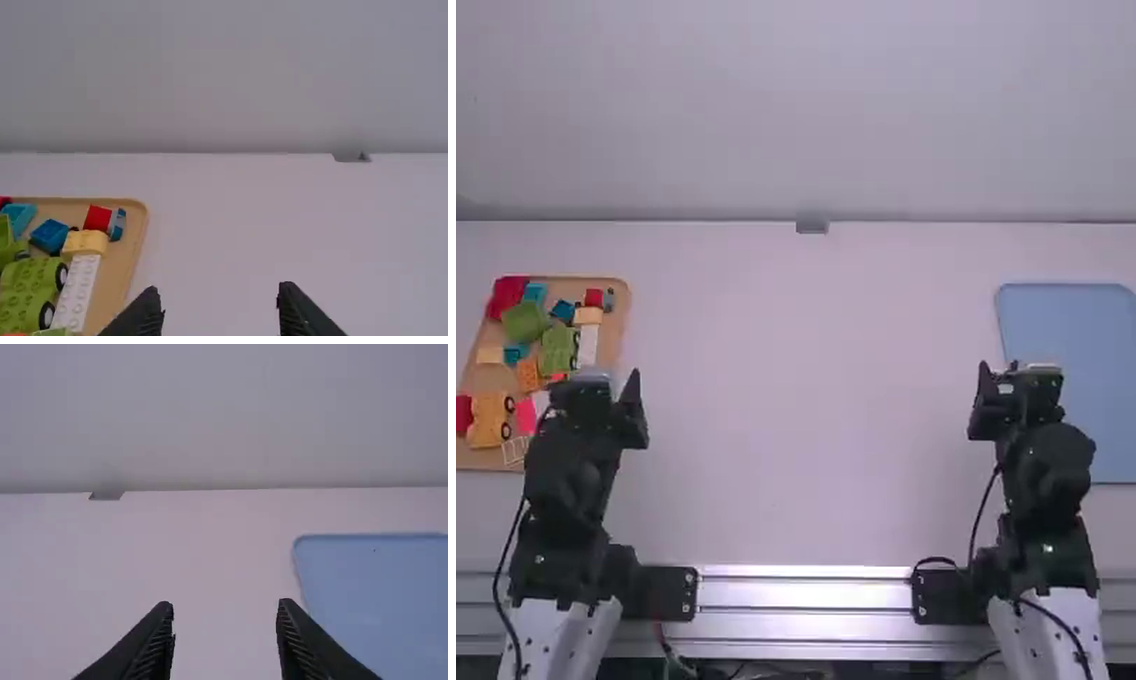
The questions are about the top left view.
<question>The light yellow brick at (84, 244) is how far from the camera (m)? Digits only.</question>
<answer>0.366</answer>
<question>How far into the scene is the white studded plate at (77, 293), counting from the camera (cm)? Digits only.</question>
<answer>32.6</answer>
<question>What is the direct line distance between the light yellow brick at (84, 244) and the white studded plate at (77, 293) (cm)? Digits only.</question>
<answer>6.2</answer>
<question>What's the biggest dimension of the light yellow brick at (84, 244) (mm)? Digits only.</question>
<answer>50</answer>
